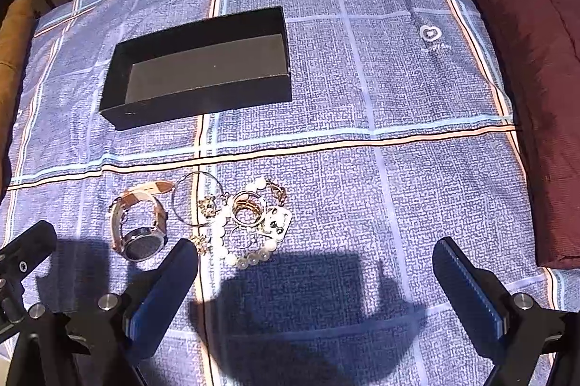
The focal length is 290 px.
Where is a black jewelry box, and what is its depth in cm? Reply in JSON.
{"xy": [215, 64], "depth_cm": 29.7}
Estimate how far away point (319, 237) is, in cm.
22.5
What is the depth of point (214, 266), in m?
0.217
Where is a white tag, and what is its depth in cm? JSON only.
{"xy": [276, 220], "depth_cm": 22.2}
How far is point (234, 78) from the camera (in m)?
0.290
